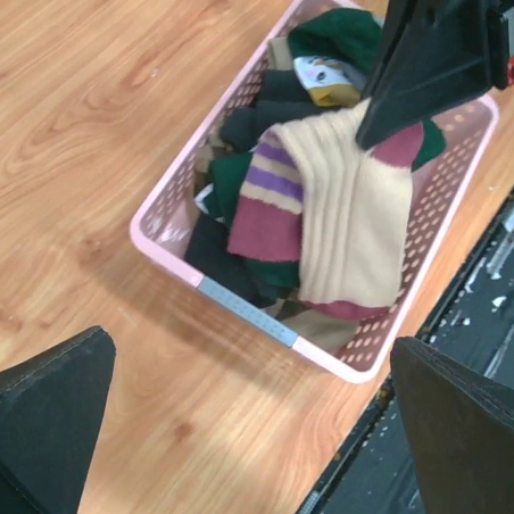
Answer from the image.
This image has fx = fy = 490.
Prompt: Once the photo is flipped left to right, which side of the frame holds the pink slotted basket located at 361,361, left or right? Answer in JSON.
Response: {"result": "left"}

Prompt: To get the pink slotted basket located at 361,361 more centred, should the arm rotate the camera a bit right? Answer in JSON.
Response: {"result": "yes"}

